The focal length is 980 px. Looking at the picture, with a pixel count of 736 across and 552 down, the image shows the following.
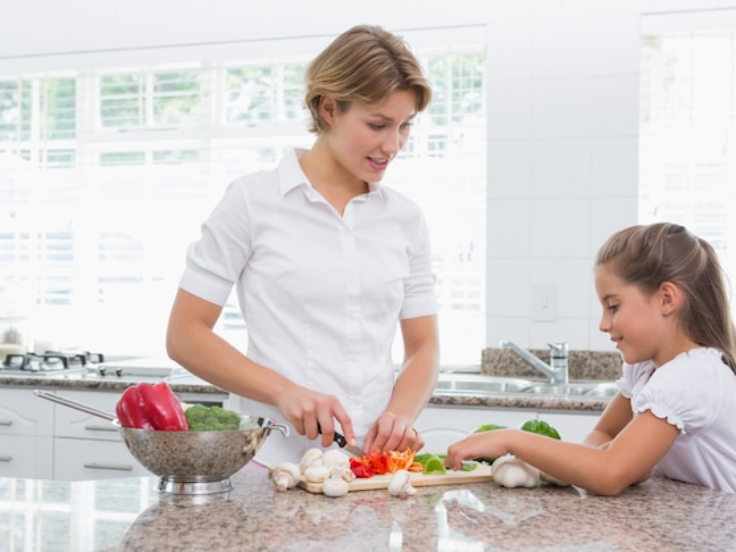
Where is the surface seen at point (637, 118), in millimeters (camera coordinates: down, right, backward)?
(-549, 939, -3424)

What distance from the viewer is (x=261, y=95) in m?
3.94

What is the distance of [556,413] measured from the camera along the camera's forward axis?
2.90 m

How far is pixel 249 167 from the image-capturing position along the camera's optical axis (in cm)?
396

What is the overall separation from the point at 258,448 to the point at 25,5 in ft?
10.7

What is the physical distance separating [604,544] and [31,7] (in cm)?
367

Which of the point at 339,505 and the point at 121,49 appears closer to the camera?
the point at 339,505

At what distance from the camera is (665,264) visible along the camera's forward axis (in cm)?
161

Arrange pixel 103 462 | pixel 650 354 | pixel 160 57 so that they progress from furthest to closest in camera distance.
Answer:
pixel 160 57 → pixel 103 462 → pixel 650 354

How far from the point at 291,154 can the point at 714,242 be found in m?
2.14

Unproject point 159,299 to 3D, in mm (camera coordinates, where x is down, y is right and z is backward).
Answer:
(98, -858, -4043)

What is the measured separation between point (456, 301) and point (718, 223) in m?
0.98

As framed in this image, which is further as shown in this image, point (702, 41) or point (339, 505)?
point (702, 41)

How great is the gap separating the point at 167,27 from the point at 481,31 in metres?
1.27

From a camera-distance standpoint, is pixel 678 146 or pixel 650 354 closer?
pixel 650 354

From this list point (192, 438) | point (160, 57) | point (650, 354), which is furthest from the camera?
point (160, 57)

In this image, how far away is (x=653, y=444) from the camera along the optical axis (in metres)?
1.46

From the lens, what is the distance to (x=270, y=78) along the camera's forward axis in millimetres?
3930

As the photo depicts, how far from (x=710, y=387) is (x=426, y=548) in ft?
1.98

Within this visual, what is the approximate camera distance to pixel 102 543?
1176mm

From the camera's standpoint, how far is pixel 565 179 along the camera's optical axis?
3.47 metres

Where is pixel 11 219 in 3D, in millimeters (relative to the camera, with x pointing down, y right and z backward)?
(-246, -1540, -4238)

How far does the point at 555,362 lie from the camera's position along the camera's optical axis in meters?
3.37
